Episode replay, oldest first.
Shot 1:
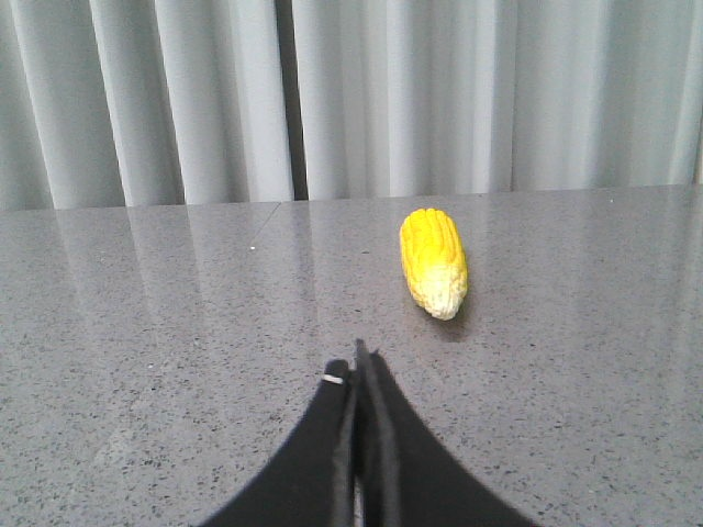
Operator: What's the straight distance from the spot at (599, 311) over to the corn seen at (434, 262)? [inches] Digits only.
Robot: 4.8
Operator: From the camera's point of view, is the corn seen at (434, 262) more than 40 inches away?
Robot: No.
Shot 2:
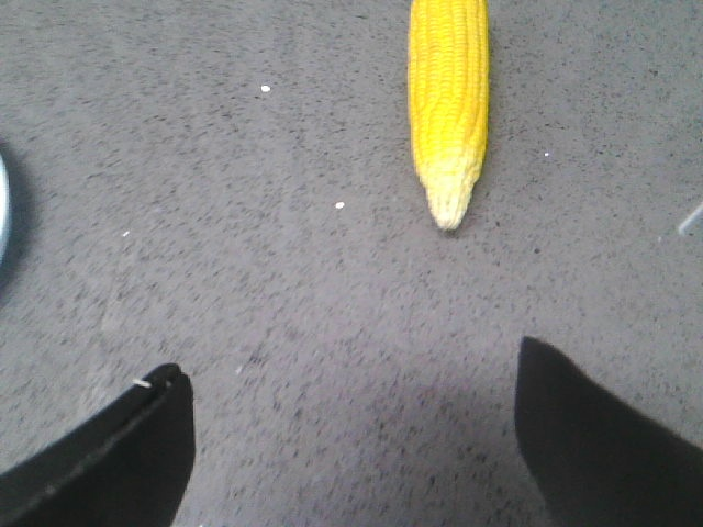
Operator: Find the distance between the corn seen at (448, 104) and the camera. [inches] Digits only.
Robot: 12.0
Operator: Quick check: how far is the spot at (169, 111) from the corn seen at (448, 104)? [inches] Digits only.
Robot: 7.1
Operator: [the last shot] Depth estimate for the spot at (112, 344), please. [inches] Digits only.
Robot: 11.1
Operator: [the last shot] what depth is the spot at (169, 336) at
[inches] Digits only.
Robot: 11.2
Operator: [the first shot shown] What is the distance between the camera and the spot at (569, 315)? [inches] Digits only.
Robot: 15.0
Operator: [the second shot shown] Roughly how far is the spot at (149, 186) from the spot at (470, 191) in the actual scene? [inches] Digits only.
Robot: 7.5
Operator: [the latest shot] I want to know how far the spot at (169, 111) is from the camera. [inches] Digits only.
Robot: 14.0
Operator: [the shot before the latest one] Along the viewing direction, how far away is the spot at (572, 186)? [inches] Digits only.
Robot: 29.1
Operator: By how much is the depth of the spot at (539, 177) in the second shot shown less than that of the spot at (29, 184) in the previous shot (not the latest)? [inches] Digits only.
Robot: 18.2
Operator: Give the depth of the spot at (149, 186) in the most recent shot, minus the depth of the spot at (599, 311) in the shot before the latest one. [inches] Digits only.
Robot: -2.2
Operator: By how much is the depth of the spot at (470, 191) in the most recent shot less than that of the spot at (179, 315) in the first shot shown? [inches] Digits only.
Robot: 4.6
